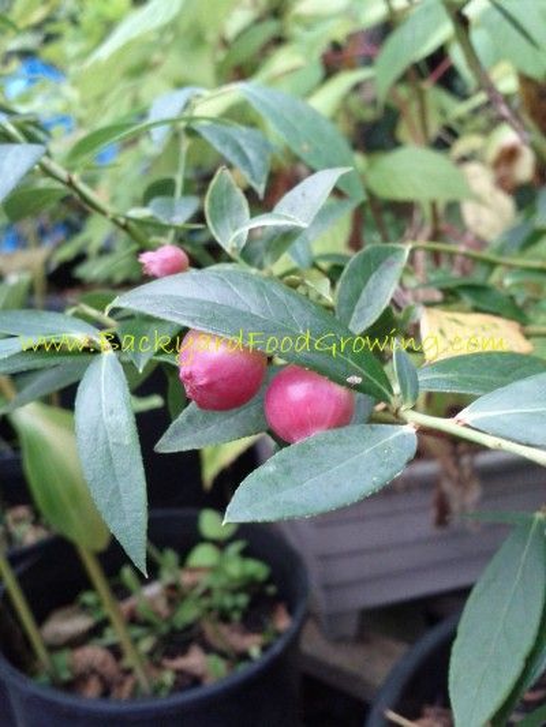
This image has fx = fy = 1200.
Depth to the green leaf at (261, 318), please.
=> 0.181m
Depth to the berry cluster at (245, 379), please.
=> 0.192m
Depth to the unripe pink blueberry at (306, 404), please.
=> 0.187m
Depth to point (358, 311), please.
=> 0.214m
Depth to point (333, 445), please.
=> 0.180m
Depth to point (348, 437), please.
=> 0.182m
